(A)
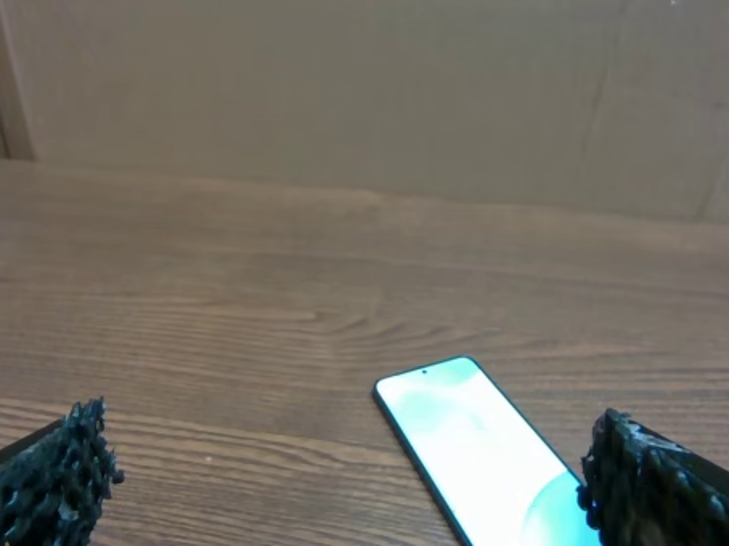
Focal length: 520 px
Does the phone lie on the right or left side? right
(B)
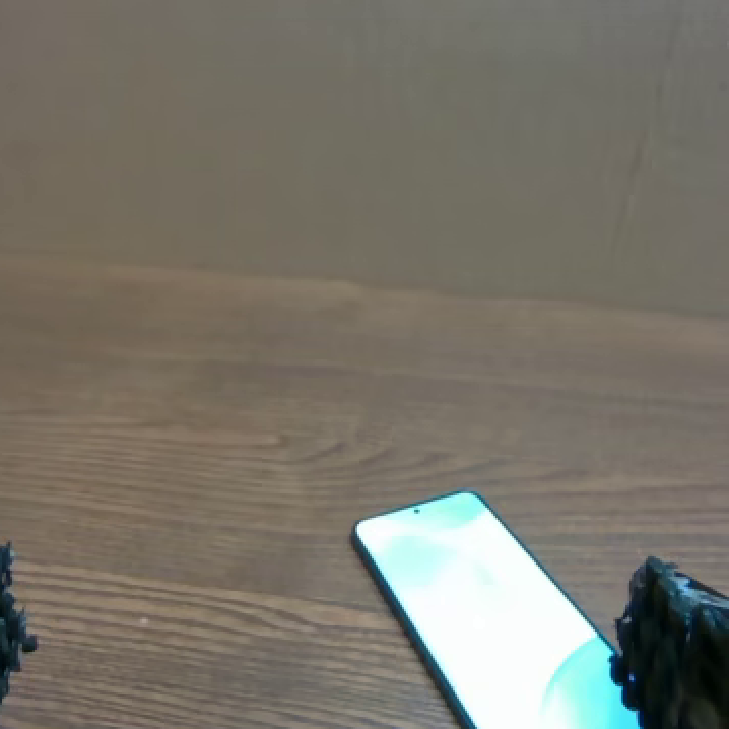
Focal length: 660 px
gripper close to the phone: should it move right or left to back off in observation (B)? left
